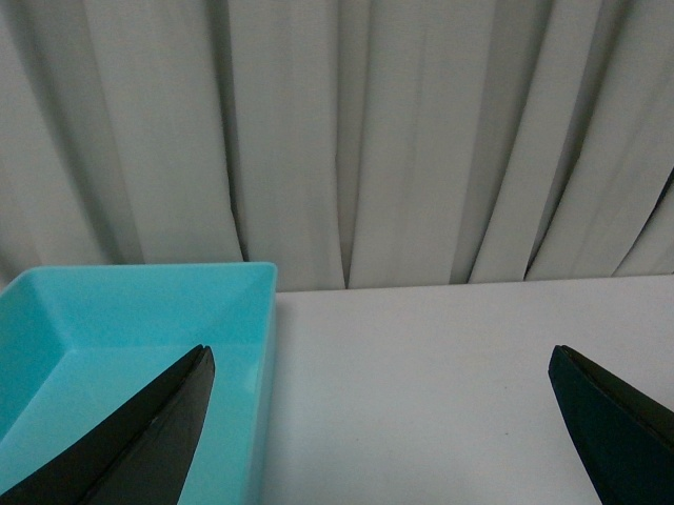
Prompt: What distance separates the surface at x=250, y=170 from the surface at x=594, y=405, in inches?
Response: 15.7 in

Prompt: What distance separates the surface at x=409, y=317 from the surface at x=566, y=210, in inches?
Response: 9.1 in

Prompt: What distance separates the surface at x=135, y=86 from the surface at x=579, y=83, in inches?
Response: 17.1 in

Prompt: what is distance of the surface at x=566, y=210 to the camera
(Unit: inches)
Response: 20.0 in

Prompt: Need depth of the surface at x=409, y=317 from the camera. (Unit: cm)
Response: 50.6 cm

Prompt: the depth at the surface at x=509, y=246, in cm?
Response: 53.3 cm

